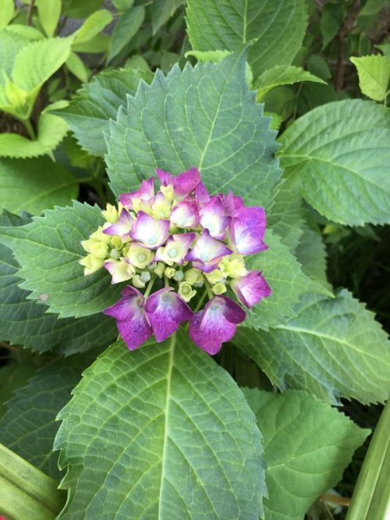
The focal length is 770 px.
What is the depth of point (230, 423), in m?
0.433
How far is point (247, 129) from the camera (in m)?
0.463
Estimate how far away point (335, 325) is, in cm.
52.9
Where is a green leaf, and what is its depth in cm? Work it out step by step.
Position in the image: (159, 439)
Opposite edges: (59, 417), (260, 459)
Size in the image = √((260 - 59)² + (459 - 417)²) = 205 px
True size ≈ 11.3 cm
Depth = focal length · true size / size in the image = 770 · 11.3 / 205 = 42.4 cm
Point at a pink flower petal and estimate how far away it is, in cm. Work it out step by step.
Position in the image: (131, 318)
Opposite edges: (125, 288), (137, 347)
Size in the image = √((137 - 125)² + (347 - 288)²) = 60 px
True size ≈ 3.2 cm
Depth = focal length · true size / size in the image = 770 · 3.2 / 60 = 41.1 cm
